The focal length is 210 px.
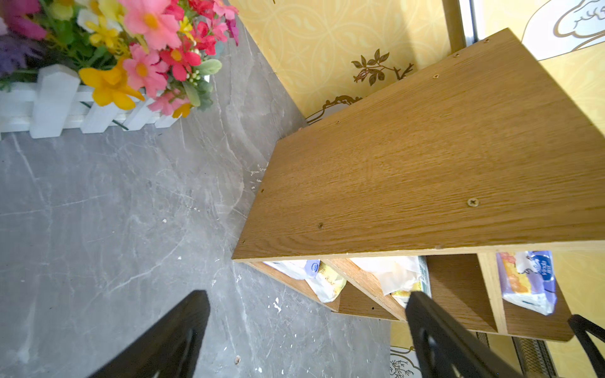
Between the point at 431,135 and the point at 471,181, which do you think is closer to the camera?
the point at 471,181

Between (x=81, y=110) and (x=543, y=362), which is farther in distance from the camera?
(x=543, y=362)

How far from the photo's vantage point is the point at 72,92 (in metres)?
0.160

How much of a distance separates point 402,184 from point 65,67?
28.9 centimetres

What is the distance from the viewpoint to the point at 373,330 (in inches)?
26.38

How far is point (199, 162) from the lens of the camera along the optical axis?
332 millimetres

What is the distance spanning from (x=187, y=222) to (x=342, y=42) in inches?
18.45

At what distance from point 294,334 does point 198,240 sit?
260mm

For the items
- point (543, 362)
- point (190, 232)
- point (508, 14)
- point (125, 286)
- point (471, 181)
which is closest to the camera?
point (471, 181)

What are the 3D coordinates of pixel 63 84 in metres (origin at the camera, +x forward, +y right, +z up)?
(0.149, -0.170, 0.065)

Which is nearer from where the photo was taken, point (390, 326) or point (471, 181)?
point (471, 181)

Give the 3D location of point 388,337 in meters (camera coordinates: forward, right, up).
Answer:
(0.748, 0.300, -0.513)

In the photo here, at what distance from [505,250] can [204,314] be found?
201mm

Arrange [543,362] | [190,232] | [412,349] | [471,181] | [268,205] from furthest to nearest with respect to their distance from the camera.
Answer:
[412,349] > [543,362] > [268,205] > [190,232] > [471,181]

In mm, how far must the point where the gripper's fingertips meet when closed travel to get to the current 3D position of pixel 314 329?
435

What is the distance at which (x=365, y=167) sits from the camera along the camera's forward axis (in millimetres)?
276

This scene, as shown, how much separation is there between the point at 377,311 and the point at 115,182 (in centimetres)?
50.6

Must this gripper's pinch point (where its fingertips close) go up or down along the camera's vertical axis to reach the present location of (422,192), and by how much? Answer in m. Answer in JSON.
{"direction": "up", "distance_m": 0.042}

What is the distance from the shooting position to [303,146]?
1.324ft

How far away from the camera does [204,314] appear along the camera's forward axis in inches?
4.00

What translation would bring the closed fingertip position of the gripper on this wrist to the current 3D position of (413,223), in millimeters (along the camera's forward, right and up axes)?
(102, 102, 16)

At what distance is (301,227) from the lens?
283 millimetres

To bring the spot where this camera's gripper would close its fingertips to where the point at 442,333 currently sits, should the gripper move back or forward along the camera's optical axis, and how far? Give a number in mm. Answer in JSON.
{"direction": "back", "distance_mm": 25}

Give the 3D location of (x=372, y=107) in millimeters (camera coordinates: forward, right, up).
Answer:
(342, 111, 115)

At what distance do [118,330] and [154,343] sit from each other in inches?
9.12

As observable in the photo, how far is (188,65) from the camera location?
0.163m

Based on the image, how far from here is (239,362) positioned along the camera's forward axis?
12.30 inches
